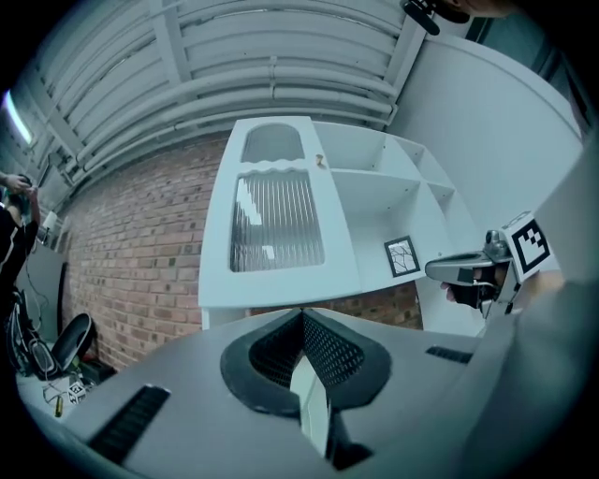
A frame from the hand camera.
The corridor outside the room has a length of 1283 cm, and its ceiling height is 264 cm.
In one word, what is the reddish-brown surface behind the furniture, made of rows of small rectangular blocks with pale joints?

Wall

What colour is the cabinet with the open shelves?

White

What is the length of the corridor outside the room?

The corridor outside the room is 1283 cm long.

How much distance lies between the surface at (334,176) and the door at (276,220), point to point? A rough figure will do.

around 9 in

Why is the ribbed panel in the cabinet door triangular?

The ribbed panel is not triangular; it is roughly rectangular with a wavy top edge.

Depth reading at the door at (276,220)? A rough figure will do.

around 11 in

